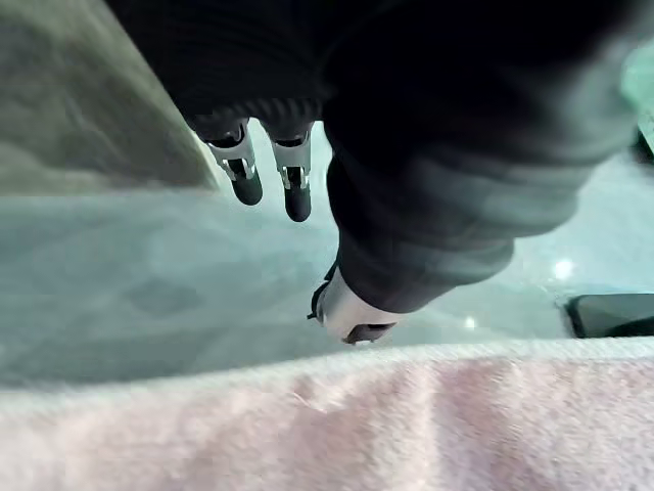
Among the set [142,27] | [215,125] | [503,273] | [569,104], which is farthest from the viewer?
[503,273]

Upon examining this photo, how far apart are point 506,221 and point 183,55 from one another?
0.282 ft

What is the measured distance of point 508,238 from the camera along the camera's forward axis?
6.8 centimetres

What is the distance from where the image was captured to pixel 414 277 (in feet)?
0.242

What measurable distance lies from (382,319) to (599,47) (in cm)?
7.5

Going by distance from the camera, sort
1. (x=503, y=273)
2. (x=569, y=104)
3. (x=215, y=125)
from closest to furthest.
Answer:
1. (x=569, y=104)
2. (x=215, y=125)
3. (x=503, y=273)

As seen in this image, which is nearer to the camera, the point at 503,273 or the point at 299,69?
the point at 299,69

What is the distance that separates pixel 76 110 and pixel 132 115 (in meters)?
0.024

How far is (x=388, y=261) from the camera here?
7.3cm

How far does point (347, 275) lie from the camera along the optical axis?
3.46 inches

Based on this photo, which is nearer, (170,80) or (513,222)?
(513,222)

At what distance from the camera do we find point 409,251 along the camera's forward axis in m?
0.069

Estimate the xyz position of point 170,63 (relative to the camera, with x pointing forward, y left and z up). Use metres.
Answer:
(0.078, 0.043, 0.050)

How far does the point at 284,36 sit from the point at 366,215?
0.139 ft

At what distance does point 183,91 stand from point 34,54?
9.3 centimetres

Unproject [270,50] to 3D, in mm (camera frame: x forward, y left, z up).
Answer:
(72, 16, 48)

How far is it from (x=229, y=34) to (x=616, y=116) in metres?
0.079

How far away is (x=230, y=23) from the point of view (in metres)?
0.064

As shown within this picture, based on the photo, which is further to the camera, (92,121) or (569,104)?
(92,121)

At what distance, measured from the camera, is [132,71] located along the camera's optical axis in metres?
0.136

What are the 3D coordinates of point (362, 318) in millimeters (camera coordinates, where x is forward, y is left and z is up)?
(97, -8, -19)

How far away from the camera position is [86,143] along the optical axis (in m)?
0.168

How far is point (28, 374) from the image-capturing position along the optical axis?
158mm
